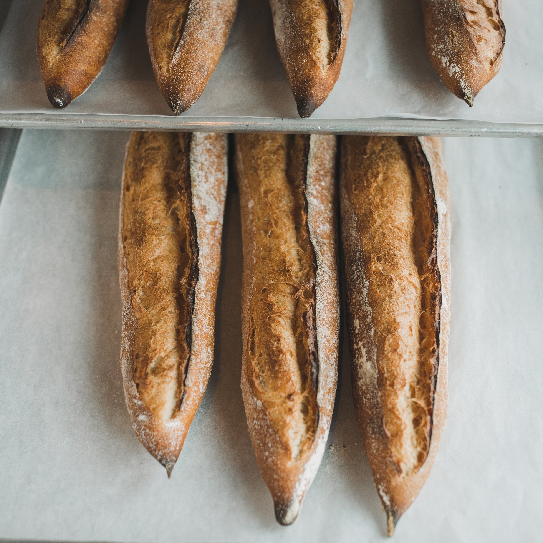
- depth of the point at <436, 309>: 46.5cm
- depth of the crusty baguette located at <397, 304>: 46.4cm
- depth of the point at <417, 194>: 50.4cm
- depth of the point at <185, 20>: 47.1cm
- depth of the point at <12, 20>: 51.1cm
